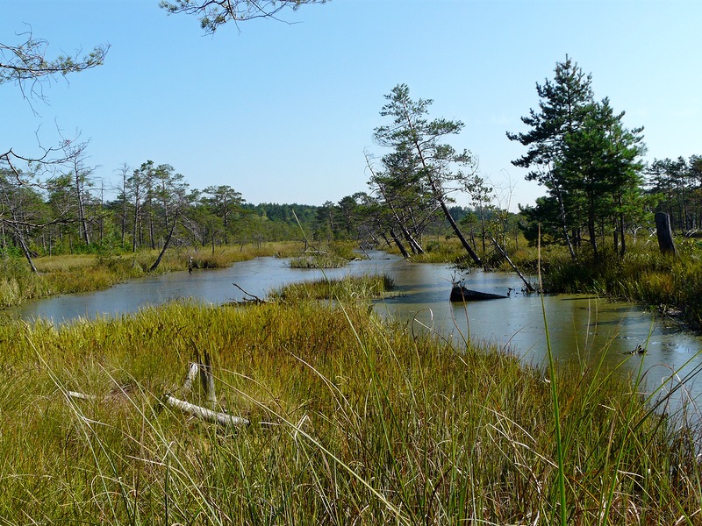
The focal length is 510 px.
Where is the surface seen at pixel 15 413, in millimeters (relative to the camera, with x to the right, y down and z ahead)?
(-1753, 786, 2646)

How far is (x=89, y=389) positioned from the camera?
3227 millimetres

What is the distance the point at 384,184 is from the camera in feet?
46.5

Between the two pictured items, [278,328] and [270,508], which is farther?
[278,328]

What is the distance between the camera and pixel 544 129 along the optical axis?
19.4 meters

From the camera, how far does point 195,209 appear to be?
3350 cm

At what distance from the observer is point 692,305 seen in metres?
6.61

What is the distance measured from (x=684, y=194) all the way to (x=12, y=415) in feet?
180

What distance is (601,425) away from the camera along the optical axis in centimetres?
237

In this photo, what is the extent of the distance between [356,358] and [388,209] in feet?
43.5

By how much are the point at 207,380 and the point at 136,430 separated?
0.83 meters

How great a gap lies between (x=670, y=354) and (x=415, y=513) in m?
4.83

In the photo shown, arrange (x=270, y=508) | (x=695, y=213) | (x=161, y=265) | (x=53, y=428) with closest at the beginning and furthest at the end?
(x=270, y=508)
(x=53, y=428)
(x=161, y=265)
(x=695, y=213)

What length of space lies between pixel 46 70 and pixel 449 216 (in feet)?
38.1

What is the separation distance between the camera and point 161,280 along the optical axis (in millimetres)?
19578

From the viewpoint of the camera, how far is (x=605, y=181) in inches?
458

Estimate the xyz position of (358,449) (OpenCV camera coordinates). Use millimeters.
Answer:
(24, 606, 1646)

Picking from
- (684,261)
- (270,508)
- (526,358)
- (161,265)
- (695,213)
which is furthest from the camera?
(695,213)

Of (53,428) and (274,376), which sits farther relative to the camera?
(274,376)

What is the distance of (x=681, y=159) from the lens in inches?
1674

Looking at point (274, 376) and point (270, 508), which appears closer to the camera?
point (270, 508)

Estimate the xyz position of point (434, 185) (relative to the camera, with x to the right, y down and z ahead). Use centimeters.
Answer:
(233, -216, 1411)

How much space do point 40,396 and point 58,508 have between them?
1530mm
